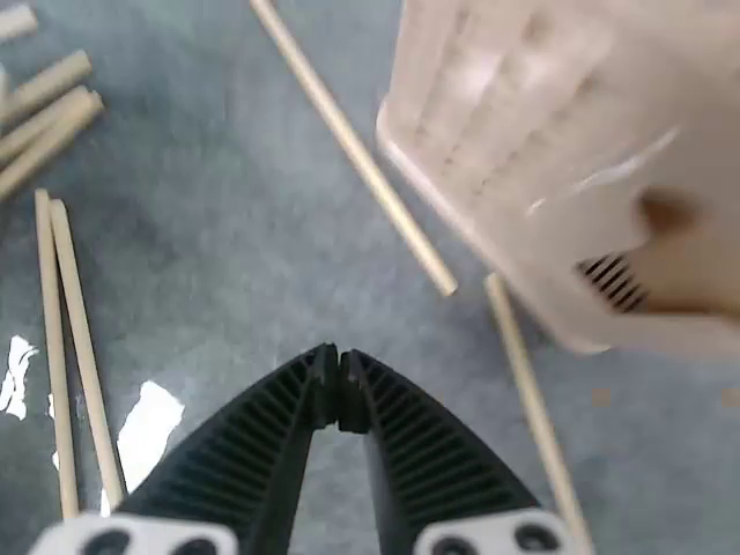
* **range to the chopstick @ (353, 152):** 23 centimetres.
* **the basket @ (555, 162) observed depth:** 13 centimetres.
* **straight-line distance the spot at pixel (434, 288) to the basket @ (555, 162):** 10 centimetres.
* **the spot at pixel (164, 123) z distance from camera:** 23 centimetres.
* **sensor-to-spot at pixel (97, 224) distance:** 22 centimetres.
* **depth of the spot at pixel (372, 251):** 22 centimetres.
